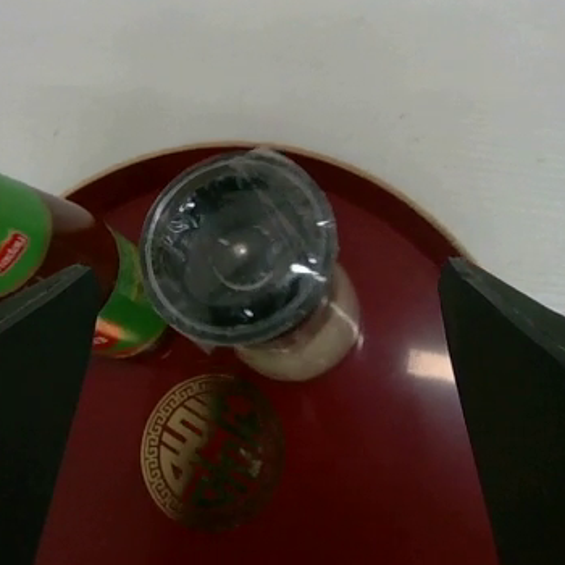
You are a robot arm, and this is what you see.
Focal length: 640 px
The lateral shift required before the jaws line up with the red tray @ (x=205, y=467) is three centimetres to the left.
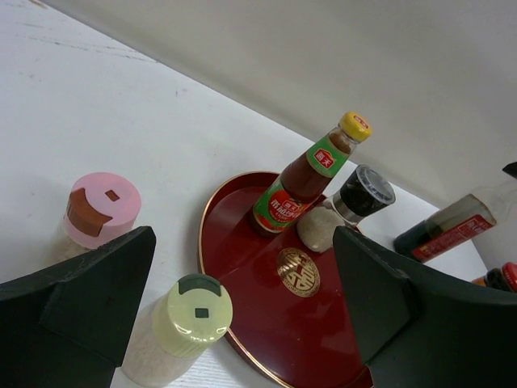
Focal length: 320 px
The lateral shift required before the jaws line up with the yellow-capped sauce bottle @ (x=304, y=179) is six centimetres to the right.
